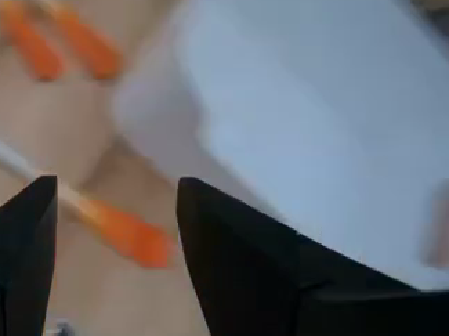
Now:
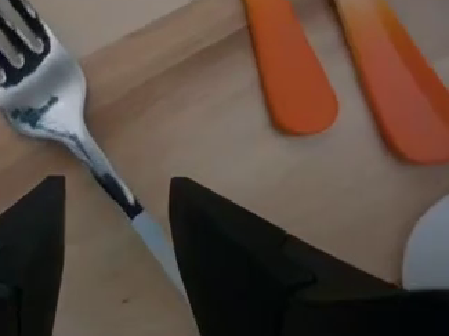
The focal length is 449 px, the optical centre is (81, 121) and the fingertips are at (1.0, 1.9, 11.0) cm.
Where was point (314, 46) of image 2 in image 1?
[41, 36]
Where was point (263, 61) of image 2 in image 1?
[21, 49]
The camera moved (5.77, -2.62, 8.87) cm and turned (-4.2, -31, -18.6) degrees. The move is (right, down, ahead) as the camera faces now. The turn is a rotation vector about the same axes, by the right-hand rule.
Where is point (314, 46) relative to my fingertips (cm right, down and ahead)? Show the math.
Match in image 1: (41, 36)
Lens distortion: small
Without the rotation = (41, 36) rotated by (4.2, 31, 18.6) degrees = (338, 22)
Shift in x = 338 - 314 = 24 px
Pixels from centre = 338 - 81 = 257 px
Depth = (focal length · move right - pixels from centre · move ahead) / shift = (449 · 5.77 - 257 · 8.87) / 24 = (2590.73 - 2279.59) / 24 = 311.14 / 24 = 13.0 cm
Right of the camera = (x - centre x) · depth / focal length = (314 - 81) · 13.0 / 449 = 6.7 cm
Down from the camera = (y - centre y) · depth / focal length = (46 - 121) · 13.0 / 449 = -2.2 cm
Offset = (right, down, depth) - fingertips = (6.7, -2.2, 13.0) - (1.0, 1.9, 11.0) = (5.7, -4.1, 2.0) cm
Between the fingers? no
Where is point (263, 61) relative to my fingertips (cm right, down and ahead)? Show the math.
Match in image 1: (21, 49)
Lens distortion: small
Without the rotation = (21, 49) rotated by (4.2, 31, 18.6) degrees = (308, 32)
Shift in x = 308 - 263 = 45 px
Pixels from centre = 308 - 81 = 227 px
Depth = (focal length · move right - pixels from centre · move ahead) / shift = (449 · 5.77 - 227 · 8.87) / 45 = (2590.73 - 2013.49) / 45 = 577.24 / 45 = 12.8 cm
Right of the camera = (x - centre x) · depth / focal length = (263 - 81) · 12.8 / 449 = 5.2 cm
Down from the camera = (y - centre y) · depth / focal length = (61 - 121) · 12.8 / 449 = -1.7 cm
Offset = (right, down, depth) - fingertips = (5.2, -1.7, 12.8) - (1.0, 1.9, 11.0) = (4.2, -3.6, 1.8) cm
Between the fingers? no
